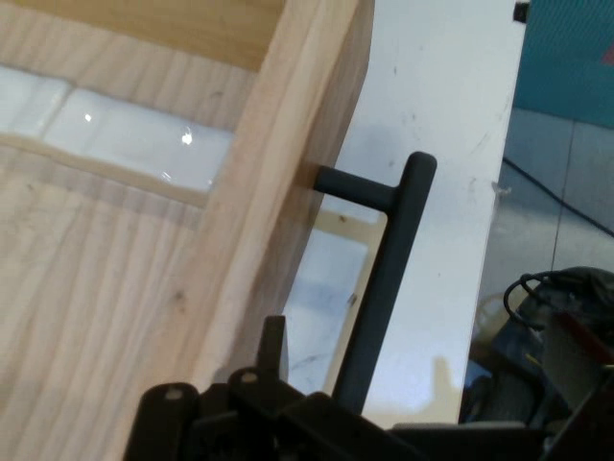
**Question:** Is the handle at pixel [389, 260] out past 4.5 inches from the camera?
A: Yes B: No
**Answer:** A: Yes

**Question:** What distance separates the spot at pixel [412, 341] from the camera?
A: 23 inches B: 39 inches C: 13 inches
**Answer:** C: 13 inches

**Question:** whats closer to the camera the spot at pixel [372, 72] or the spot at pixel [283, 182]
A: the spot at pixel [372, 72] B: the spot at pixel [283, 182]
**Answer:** B: the spot at pixel [283, 182]

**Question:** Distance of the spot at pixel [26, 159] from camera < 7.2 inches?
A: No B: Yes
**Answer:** A: No

